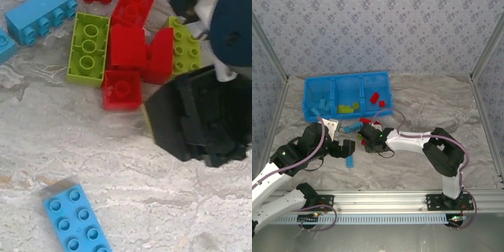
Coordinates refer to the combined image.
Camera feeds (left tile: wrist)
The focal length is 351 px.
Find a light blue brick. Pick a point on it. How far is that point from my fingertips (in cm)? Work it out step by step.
Where the fingertips would meet: pixel (155, 233), depth ≈ 9.3 cm
Light blue brick: pixel (77, 230), depth ≈ 26.6 cm
Ahead = object depth - fingertip depth = 26.6 - 9.3 = 17.3 cm
Right of the fingertips ≈ -5.7 cm
Down from the fingertips ≈ 6.4 cm
Distance = sqrt(ahead^2 + right^2 + down^2) = sqrt(17.3^2 + (-5.7)^2 + 6.4^2) = 19.3 cm
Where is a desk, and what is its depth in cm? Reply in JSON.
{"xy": [235, 244], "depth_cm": 31.9}
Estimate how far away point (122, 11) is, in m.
0.341
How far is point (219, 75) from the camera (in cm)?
22.2
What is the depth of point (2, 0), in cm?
32.7
